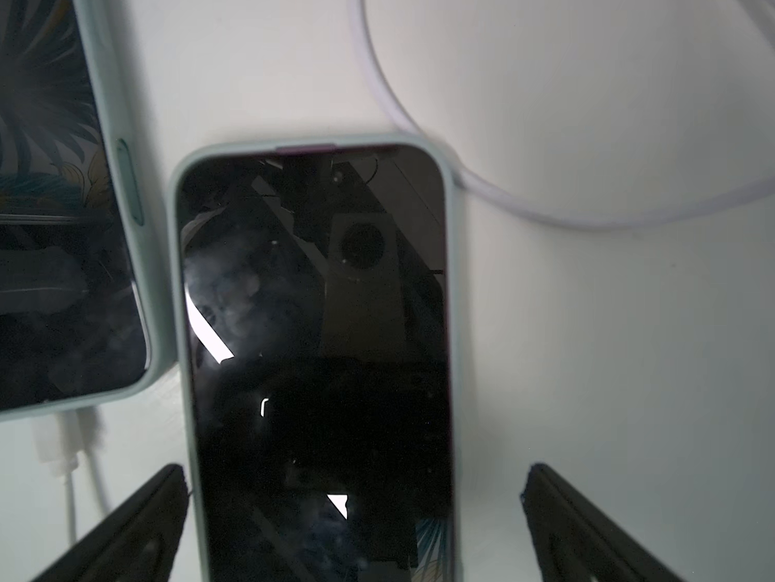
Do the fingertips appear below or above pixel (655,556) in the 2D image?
Above
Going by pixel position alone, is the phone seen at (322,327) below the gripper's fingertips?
No
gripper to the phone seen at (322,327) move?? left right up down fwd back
Left by 0.9 cm / up by 3.6 cm / forward by 1.7 cm
